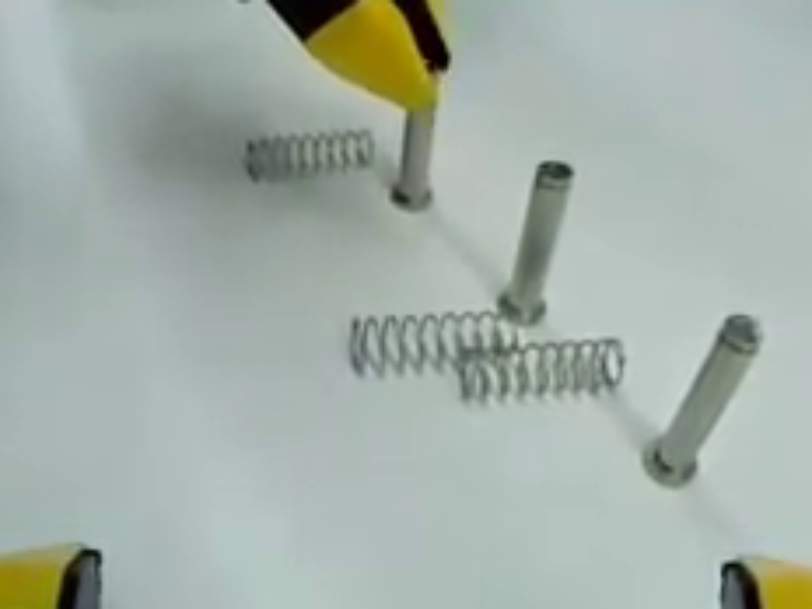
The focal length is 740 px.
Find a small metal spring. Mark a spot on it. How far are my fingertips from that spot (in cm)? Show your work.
Where the fingertips would meet: pixel (418, 584), depth: about 12.5 cm
Small metal spring: pixel (393, 344), depth: about 23.8 cm
Ahead = object depth - fingertip depth = 23.8 - 12.5 = 11.3 cm
Right of the fingertips: about -0.5 cm
Down from the fingertips: about -3.0 cm
Straight-line distance = sqrt(ahead^2 + right^2 + down^2) = sqrt(11.3^2 + (-0.5)^2 + (-3.0)^2) = 11.7 cm
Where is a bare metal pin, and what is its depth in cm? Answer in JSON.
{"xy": [673, 456], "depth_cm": 19.8}
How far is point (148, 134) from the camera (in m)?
0.328
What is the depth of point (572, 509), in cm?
19.3
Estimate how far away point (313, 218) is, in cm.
28.8
